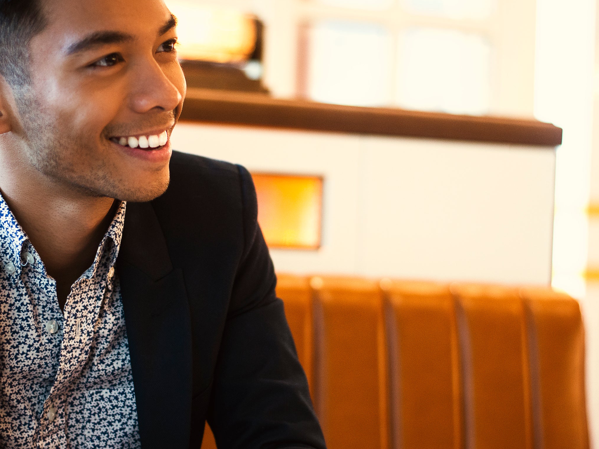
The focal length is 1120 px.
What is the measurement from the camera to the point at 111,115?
125 centimetres

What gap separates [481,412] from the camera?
5.80ft

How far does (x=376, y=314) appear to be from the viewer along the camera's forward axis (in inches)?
67.6

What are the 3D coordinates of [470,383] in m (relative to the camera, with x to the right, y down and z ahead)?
(0.27, 0.25, 1.77)

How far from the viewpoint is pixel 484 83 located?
4505mm

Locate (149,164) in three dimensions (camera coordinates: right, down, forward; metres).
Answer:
(-0.17, -0.07, 1.26)

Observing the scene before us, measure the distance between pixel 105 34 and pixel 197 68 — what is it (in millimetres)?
932

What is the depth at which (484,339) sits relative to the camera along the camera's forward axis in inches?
70.3

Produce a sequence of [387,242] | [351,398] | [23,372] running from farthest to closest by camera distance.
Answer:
[387,242], [351,398], [23,372]

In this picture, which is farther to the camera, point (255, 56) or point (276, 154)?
point (255, 56)

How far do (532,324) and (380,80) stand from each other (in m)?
2.59

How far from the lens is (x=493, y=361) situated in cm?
179

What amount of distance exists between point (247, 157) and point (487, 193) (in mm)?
472

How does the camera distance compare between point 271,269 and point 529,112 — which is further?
point 529,112

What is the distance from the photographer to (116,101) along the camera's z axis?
4.09 feet

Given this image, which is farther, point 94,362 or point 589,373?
point 589,373

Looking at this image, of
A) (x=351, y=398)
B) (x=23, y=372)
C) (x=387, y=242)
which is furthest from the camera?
(x=387, y=242)

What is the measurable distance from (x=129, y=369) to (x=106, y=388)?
0.11 ft

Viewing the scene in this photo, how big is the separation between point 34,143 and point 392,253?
94 cm

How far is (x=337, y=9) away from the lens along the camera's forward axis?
4.26 m

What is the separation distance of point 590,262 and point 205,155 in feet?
10.5

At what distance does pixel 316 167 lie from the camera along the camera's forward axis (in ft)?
6.55

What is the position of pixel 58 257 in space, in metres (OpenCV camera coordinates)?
(-0.29, 0.04, 1.36)
